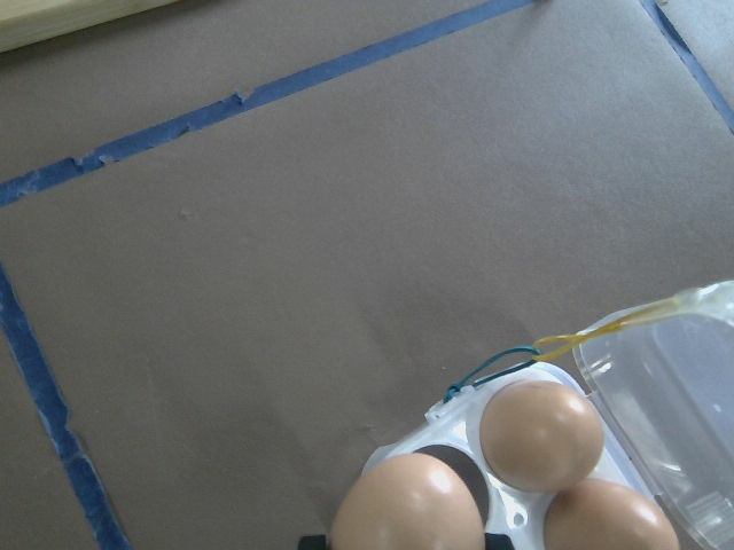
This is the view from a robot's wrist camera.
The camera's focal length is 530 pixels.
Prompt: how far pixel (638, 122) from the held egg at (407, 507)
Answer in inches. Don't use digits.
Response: eleven inches

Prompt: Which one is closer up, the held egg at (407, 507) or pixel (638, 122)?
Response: the held egg at (407, 507)

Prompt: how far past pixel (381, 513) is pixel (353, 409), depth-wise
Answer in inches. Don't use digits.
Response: four inches

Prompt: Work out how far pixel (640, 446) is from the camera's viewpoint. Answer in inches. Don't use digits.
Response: nine inches

